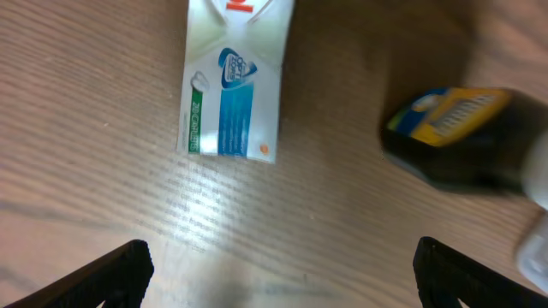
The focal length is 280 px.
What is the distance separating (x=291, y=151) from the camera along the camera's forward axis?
0.172m

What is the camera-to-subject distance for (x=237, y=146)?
136mm

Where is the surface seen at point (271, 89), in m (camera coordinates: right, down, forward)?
(-0.002, -0.030, 0.129)

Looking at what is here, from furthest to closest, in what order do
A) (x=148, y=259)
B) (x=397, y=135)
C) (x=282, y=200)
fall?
1. (x=282, y=200)
2. (x=397, y=135)
3. (x=148, y=259)

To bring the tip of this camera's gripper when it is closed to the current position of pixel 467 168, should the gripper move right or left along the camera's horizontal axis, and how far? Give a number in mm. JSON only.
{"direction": "right", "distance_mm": 75}

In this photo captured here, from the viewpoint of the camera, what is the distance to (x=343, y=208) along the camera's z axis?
0.599 feet

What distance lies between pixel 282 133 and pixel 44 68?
0.138m

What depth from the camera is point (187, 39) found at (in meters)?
0.126

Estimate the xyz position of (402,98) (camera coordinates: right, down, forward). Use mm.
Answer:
(76, -34, 168)

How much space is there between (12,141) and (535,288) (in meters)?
0.361

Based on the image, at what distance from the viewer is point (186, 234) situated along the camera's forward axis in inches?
7.10

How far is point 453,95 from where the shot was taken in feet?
0.434

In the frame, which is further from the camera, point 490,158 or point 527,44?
point 527,44

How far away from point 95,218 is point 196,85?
0.115 meters

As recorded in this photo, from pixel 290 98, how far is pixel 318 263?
11.3cm

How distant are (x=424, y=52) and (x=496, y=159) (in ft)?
0.301

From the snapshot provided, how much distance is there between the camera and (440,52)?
163mm

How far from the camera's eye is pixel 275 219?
181 millimetres

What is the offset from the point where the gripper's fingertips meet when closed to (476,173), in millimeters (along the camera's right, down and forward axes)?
(75, -27, 7)

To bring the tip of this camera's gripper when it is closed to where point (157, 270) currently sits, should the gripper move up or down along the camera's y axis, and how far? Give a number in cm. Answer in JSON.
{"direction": "down", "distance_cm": 4.4}

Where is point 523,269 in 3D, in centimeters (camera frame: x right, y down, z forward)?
(16.9, 7.8, 18.9)

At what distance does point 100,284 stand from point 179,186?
105 mm

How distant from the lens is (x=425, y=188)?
0.183 meters

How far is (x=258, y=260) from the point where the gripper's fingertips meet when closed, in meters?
0.101

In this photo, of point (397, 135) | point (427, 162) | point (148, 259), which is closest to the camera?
point (148, 259)

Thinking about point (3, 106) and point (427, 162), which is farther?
point (3, 106)

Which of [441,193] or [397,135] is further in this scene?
[441,193]
